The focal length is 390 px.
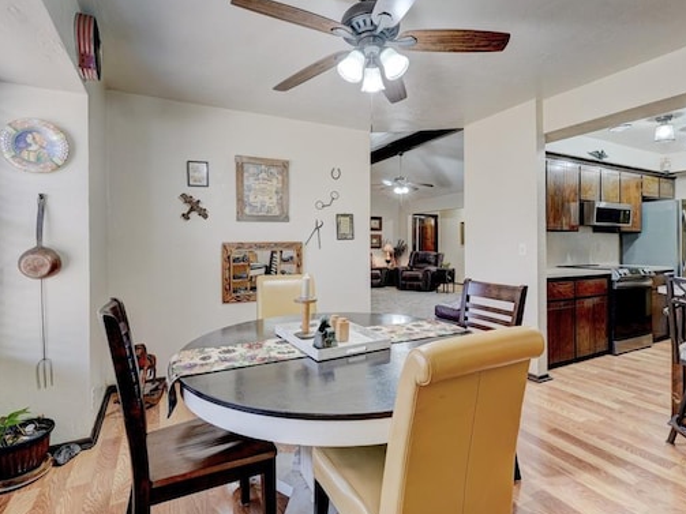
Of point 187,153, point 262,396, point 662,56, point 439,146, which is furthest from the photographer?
point 439,146

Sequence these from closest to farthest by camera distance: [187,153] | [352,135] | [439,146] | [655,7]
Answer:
[655,7] → [187,153] → [352,135] → [439,146]

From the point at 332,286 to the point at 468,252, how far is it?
146cm

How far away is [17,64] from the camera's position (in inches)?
77.6

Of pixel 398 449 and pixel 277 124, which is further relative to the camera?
pixel 277 124

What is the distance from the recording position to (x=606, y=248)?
16.1 feet

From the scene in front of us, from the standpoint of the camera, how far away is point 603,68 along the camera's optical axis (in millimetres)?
2626

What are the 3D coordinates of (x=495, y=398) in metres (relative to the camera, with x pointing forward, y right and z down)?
(1.01, 0.40, 0.37)

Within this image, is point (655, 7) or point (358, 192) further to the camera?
point (358, 192)

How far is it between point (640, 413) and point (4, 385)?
392cm

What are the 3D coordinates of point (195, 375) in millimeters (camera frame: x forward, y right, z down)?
(1411, -506, 410)

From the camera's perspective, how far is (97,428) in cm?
258

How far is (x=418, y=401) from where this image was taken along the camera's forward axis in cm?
88

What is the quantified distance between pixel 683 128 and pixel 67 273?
578 cm

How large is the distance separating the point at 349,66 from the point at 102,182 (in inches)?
85.7

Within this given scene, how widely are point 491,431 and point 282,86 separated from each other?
2005 mm

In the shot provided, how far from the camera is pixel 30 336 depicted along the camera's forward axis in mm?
2283

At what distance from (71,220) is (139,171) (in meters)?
1.08

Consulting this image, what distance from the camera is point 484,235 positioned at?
3842 mm

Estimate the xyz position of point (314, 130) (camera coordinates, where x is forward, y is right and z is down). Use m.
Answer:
(3.96, -0.28, -1.29)

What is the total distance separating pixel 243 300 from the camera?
368cm

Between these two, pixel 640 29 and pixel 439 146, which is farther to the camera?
pixel 439 146

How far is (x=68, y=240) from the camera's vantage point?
2.36 metres
